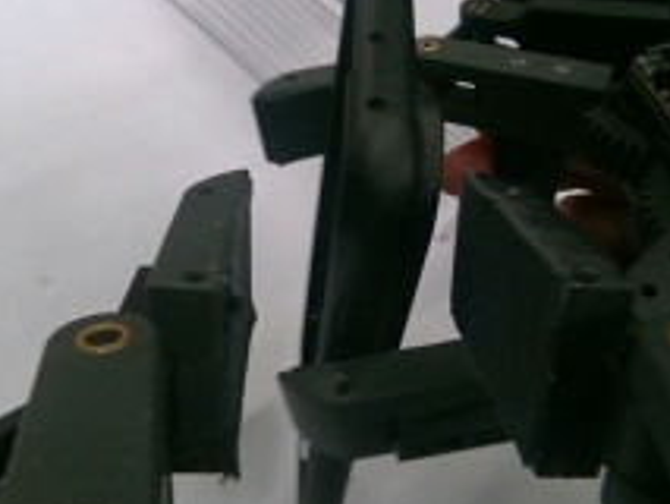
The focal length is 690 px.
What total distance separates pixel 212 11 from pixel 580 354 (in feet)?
1.144

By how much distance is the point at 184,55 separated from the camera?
0.351m

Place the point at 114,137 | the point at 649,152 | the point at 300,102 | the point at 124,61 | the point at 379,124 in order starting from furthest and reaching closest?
the point at 124,61
the point at 114,137
the point at 300,102
the point at 649,152
the point at 379,124

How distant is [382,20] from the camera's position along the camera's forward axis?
11.8 cm

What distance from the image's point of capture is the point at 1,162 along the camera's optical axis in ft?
0.899

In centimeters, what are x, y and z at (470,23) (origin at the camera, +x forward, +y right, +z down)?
(18.8, 3.7, -6.3)

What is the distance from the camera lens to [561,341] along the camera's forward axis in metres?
0.075

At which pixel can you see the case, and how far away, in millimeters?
(375,206), 108 millimeters

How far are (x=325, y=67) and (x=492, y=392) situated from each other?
0.110 metres

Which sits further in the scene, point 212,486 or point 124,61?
point 124,61

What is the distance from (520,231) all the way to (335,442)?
59 mm

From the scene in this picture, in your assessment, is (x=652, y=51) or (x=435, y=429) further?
(x=652, y=51)

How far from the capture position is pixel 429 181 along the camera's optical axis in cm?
11.0

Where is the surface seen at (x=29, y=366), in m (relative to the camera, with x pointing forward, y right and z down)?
(0.237, -0.109, 0.041)

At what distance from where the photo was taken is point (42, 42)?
1.037 feet

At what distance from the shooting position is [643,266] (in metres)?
0.130

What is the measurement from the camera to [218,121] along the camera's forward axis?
33.6 centimetres

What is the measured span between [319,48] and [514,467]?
0.247 m
